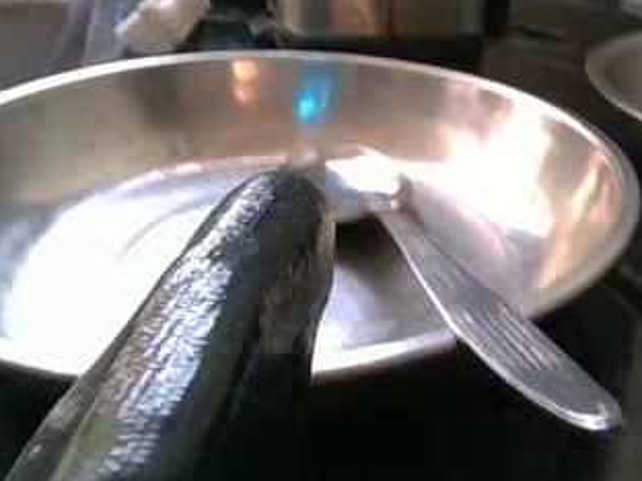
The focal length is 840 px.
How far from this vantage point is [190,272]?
7.4cm

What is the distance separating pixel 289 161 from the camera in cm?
27.3

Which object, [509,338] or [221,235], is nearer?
[221,235]

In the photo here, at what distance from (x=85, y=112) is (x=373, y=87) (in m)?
0.10

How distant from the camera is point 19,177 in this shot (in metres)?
0.25

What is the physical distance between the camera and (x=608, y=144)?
0.734 feet

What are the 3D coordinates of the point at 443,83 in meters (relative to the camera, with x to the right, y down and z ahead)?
(0.042, -0.055, 0.277)

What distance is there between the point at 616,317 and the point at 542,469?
6.3 cm

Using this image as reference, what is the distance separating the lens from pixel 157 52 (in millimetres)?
418

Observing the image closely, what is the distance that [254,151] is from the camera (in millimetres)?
280

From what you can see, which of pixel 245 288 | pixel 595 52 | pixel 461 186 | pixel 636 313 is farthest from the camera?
pixel 595 52

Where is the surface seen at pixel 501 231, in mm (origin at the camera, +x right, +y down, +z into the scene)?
(53, -3, 237)

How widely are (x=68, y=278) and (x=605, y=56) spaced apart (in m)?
0.22

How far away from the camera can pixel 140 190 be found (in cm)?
26.6

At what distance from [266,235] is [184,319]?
0.02 m

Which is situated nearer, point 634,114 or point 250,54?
point 634,114

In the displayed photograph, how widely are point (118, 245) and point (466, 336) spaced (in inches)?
4.71

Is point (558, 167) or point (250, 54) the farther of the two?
point (250, 54)

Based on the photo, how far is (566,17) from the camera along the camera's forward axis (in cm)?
51.1

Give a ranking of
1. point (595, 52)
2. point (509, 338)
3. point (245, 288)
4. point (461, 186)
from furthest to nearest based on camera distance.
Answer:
1. point (595, 52)
2. point (461, 186)
3. point (509, 338)
4. point (245, 288)

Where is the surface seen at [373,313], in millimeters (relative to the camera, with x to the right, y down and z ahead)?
(14, 18, 208)

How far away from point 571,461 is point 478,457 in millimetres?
20

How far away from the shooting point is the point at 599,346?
202mm
